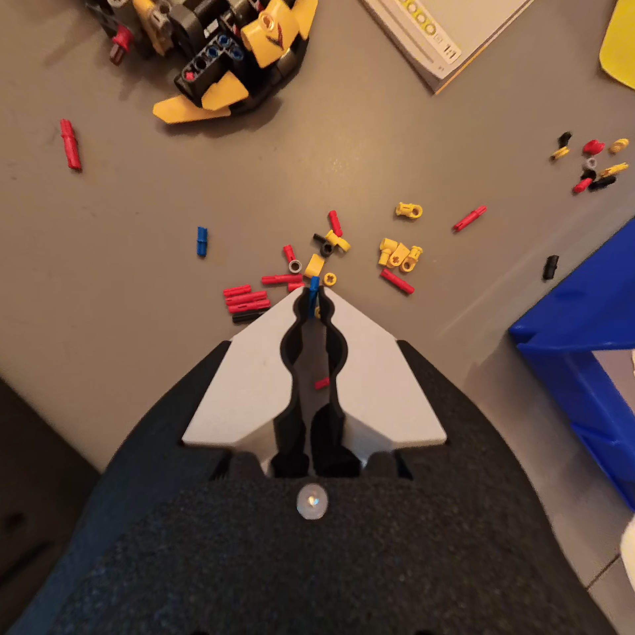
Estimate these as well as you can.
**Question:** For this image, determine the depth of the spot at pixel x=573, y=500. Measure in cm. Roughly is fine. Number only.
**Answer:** 19

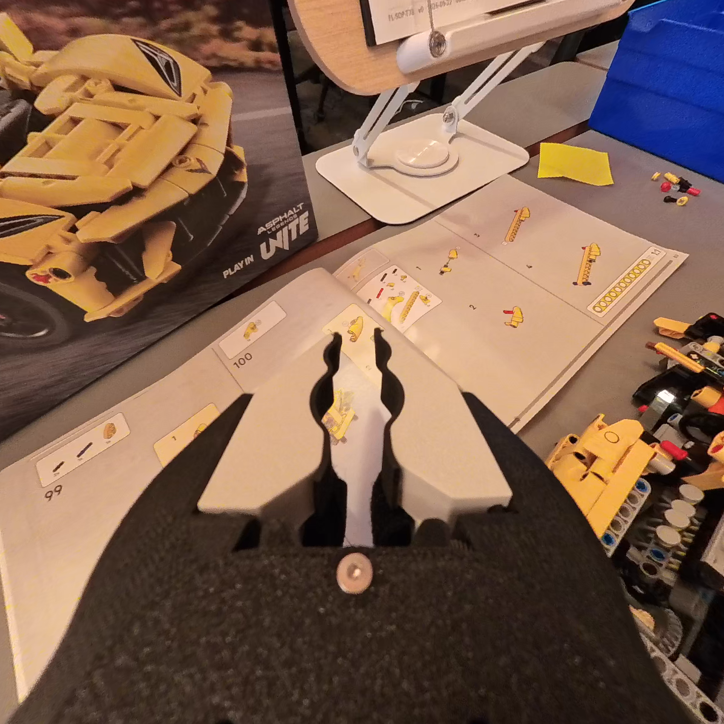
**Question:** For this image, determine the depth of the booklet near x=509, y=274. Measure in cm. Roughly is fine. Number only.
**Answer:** 27

